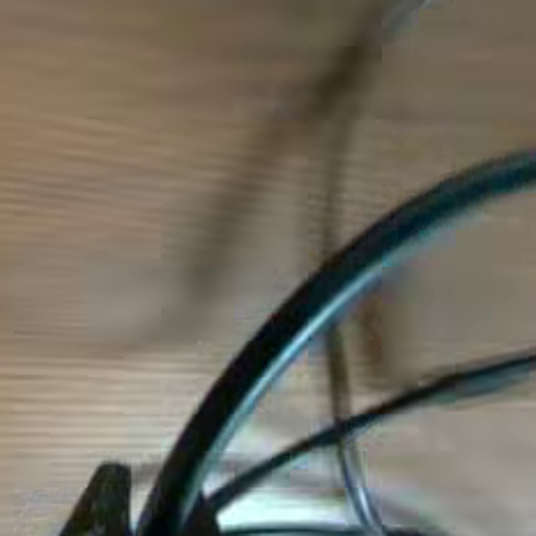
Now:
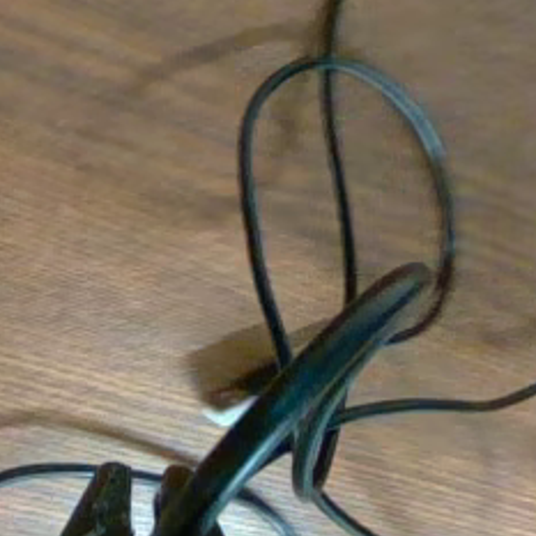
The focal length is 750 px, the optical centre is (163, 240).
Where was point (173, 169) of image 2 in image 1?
[122, 71]
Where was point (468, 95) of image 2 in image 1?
out of view
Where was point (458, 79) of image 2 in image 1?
out of view
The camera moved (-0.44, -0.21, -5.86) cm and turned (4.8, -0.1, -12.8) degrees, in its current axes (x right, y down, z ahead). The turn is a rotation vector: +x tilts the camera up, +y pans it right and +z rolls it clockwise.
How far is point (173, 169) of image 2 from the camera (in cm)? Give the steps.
Same point in image 1: (122, 71)
Lens distortion: small
With the camera's turn undone = (122, 71) rotated by (-4.8, 0.1, 12.8) degrees = (155, 131)
Parallax in y = 131 - 169 = -38 px
Pixels from centre = 131 - 240 = -109 px
Depth = (focal length * move down - pixels from centre * move ahead) / parallax = (750 * (-0.21) - (-109) * (-5.86)) / (-38) = (-157.5 - 638.74) / (-38) = -796.24 / (-38) = 21.0 cm
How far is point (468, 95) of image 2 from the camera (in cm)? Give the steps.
Same point in image 1: out of view, so can't triangulate
Estimated depth: about 23.9 cm
